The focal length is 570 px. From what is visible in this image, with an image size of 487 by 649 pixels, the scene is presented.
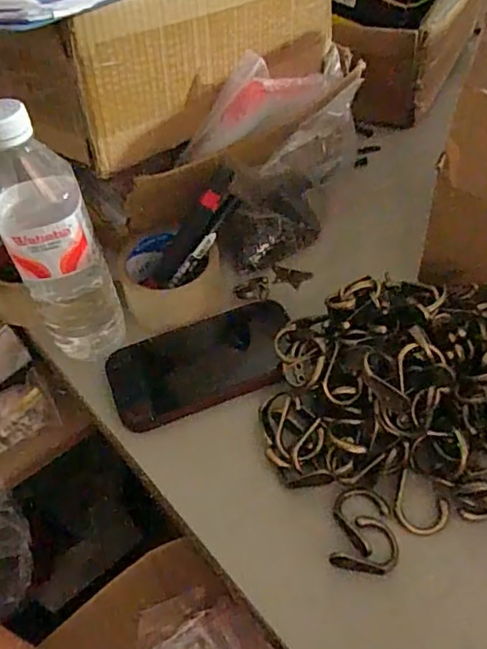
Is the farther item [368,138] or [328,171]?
[368,138]

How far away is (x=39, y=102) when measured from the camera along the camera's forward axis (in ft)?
1.393

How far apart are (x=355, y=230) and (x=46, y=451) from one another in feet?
1.233

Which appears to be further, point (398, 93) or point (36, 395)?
point (398, 93)

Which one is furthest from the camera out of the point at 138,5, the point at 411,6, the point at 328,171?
the point at 411,6

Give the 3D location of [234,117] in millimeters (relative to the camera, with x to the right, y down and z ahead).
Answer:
(-8, -174, 471)

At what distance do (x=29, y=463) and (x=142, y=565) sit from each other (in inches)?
6.48

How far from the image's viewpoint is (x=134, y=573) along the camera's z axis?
0.426m

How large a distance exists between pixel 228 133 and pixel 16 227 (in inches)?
7.68

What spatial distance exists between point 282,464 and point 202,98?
29.7cm

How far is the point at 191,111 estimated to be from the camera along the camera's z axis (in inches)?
18.20

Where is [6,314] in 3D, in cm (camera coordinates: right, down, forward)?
(-22.2, -1.0, 53.5)

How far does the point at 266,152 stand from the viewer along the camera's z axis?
0.502 meters

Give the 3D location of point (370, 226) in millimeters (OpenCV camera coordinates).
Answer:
(134, -104, 599)

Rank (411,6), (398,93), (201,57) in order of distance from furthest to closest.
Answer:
1. (398,93)
2. (411,6)
3. (201,57)

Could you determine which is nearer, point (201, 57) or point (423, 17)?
point (201, 57)

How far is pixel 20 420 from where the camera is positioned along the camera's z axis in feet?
1.750

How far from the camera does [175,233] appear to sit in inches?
20.65

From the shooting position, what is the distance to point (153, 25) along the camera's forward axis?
15.94 inches

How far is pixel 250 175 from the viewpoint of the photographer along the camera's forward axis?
48.7 centimetres

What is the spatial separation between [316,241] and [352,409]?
0.708ft

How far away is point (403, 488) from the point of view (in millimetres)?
402

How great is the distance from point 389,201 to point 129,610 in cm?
46.6
